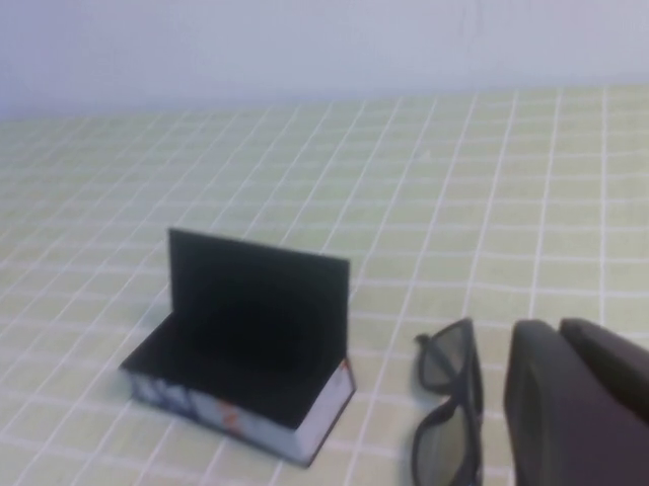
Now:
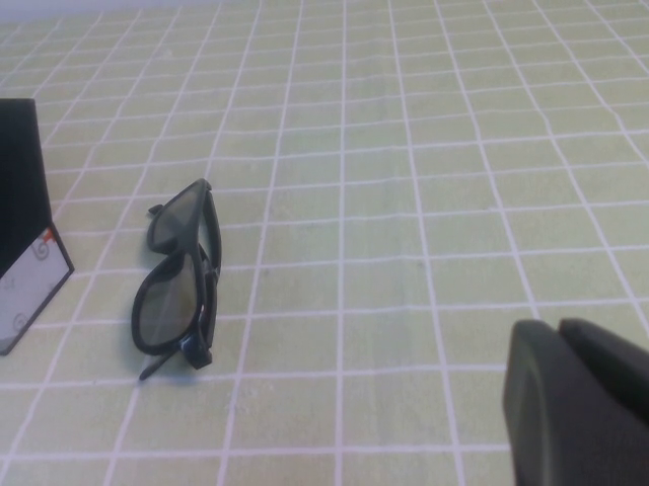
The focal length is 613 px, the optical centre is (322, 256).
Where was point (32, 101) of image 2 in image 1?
[346, 263]
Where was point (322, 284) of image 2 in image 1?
hidden
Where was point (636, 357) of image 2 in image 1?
on the gripper
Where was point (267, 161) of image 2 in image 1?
[524, 294]
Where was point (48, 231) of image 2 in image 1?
[343, 361]
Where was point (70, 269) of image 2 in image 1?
[353, 389]
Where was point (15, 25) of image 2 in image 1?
[292, 112]
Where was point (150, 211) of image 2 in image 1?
[417, 337]
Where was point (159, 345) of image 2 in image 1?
out of view
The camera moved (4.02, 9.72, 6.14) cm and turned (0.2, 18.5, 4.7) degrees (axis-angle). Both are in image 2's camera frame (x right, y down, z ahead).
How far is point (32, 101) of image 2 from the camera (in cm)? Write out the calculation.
Same point in image 1: (346, 263)
Lens distortion: small
Corrected for the turn = (346, 263) rotated by (-0.2, -18.5, -4.7) degrees = (144, 272)
Parallax in y = 272 - 101 = 171 px
Pixels from centre = 272 - 256 = 16 px
Depth = (focal length * move down - pixels from centre * move ahead) / parallax = (613 * 9.72 - 16 * 6.14) / 171 = (5958.36 - 98.24) / 171 = 5860.12 / 171 = 34.3 cm
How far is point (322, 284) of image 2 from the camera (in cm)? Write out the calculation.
Same point in image 1: hidden, so can't triangulate
Depth by eye ~ 35.0 cm
